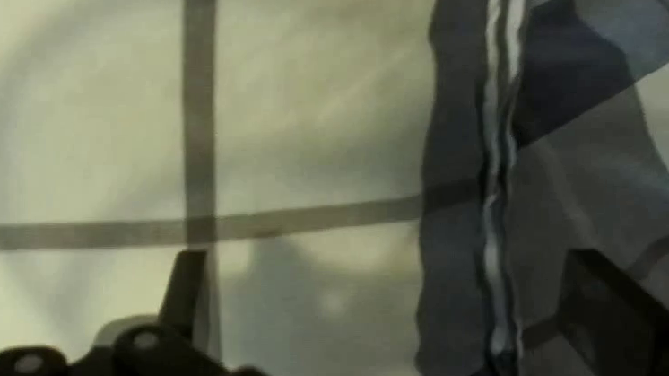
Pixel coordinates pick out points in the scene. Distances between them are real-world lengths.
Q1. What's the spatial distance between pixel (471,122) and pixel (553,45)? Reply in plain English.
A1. It's about 129 mm.

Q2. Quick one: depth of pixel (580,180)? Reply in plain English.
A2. Looks like 329 mm.

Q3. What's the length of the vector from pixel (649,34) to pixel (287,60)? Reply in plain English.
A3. Just about 271 mm.

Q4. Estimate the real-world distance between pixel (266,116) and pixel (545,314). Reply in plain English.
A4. Roughly 161 mm.

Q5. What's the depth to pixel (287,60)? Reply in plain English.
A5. Approximately 195 mm.

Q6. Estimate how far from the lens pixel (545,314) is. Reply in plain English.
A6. 289 mm.

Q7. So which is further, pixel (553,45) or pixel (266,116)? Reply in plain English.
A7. Pixel (553,45) is more distant.

